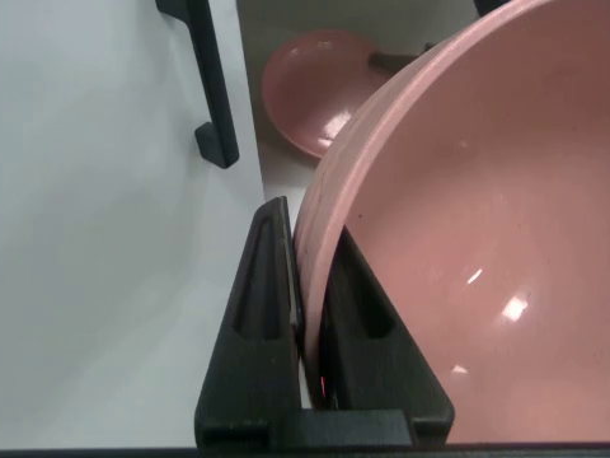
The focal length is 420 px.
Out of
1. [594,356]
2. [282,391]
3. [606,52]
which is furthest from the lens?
[594,356]

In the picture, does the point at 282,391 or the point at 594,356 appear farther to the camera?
the point at 594,356

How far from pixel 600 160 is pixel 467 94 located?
0.06 metres

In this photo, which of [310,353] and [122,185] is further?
[122,185]

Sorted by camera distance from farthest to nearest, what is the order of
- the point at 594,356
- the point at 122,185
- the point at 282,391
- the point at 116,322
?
the point at 116,322
the point at 122,185
the point at 594,356
the point at 282,391

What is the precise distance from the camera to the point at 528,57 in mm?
114

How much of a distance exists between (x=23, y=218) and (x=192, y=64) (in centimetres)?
10.3

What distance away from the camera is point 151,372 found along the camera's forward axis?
312 millimetres

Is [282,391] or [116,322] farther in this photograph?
[116,322]

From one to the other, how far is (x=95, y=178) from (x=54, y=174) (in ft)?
0.07

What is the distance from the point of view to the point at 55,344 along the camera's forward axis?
213mm

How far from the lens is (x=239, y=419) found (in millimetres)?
60

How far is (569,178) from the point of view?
147 millimetres

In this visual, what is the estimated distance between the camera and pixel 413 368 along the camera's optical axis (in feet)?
0.23

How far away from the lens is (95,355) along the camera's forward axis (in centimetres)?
24.7

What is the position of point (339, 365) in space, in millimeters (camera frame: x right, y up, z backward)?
(6, -23, -72)

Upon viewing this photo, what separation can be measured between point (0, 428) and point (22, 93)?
0.19m

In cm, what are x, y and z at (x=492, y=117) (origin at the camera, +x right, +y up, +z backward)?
(5.5, 3.3, -13.0)

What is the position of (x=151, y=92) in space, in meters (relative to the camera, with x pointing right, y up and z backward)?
(-0.070, 0.062, -0.184)

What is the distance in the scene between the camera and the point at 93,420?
281mm

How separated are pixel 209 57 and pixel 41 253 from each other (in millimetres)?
115

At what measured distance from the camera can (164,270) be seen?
0.26 m

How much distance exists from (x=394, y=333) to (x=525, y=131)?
0.09 meters
